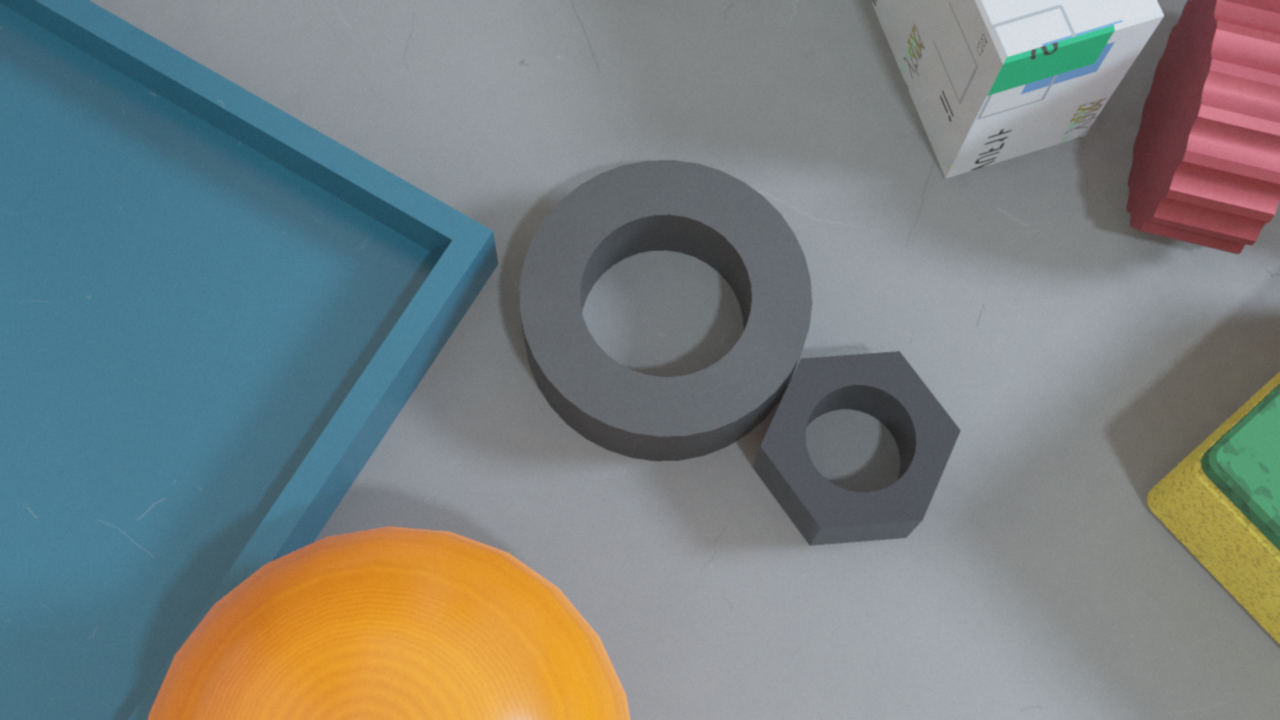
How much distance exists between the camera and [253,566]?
0.294 m

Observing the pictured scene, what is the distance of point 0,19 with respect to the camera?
13.41 inches

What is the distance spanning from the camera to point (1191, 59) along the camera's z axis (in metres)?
0.310

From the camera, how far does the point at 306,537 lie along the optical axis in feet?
1.007

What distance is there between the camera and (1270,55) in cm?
29.7

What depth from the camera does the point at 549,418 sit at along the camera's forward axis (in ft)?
1.056

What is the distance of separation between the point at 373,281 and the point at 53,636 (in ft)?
0.290

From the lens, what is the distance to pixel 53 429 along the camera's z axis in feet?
1.036

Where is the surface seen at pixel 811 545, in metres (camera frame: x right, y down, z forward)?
(0.032, 0.035, 0.315)

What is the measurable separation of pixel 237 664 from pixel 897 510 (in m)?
0.121

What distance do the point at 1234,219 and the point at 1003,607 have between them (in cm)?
8.3

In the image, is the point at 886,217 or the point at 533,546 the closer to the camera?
the point at 533,546

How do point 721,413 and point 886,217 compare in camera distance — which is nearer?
point 721,413

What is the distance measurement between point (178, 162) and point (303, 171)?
26 mm

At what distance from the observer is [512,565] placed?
0.263 m

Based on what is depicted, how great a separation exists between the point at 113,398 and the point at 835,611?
0.143 m

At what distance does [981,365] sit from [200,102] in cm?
16.1

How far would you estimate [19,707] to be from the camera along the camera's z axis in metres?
0.300

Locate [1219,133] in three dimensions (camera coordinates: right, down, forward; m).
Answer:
(0.103, -0.040, 0.297)

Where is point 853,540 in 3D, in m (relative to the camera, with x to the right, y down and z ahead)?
(0.040, 0.034, 0.314)
